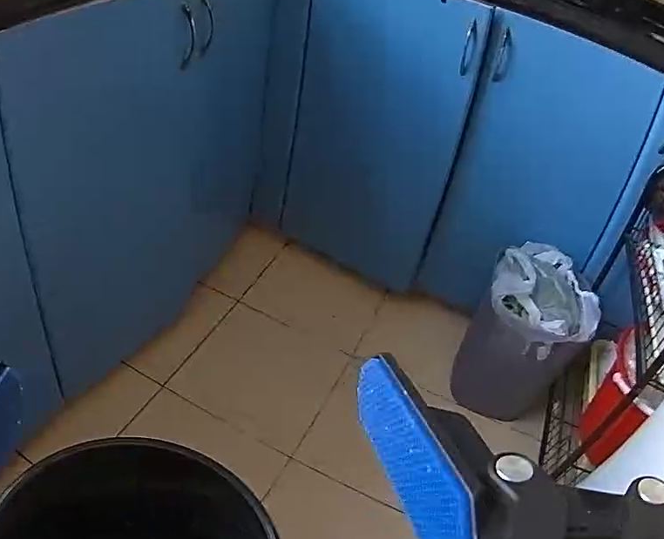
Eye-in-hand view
> Estimate, in the real 3D scene, the distance from the point at (266, 440) to the blue cabinets at (121, 171).
A. 36 centimetres B. 58 centimetres C. 22 centimetres
B.
> At what distance from the camera does the blue cabinets at (121, 171) appear?
A. 49 centimetres B. 31 centimetres C. 76 centimetres D. 119 centimetres
C.
> Okay, the point at (230, 260) versus the point at (266, 440): which one's closer to the camera?
A. the point at (266, 440) B. the point at (230, 260)
A.
> Is it more than 200 centimetres from the camera to the point at (366, 325)?
A. Yes B. No
B.
